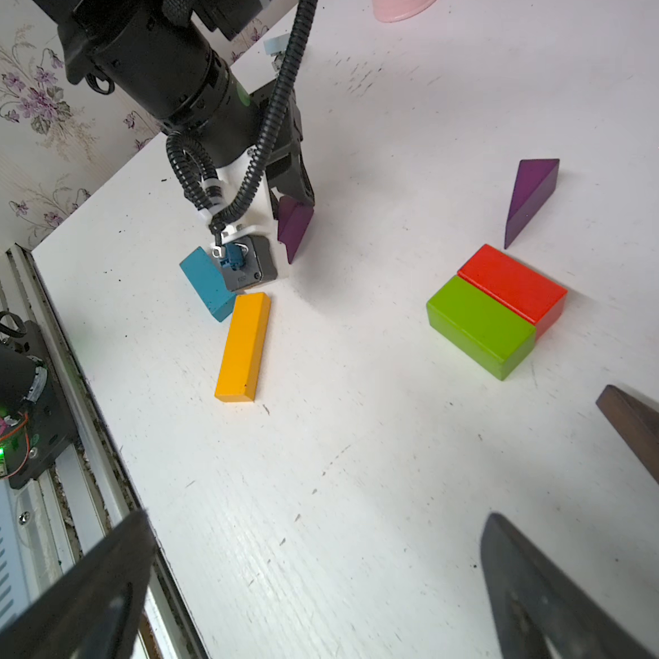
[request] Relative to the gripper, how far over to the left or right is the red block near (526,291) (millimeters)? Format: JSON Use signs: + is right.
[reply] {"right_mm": 137}
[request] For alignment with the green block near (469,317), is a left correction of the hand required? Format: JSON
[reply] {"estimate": false}
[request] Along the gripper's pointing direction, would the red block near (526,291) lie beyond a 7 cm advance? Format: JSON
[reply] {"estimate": true}
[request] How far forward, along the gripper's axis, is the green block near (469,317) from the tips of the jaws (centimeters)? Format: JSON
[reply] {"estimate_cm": 15.8}
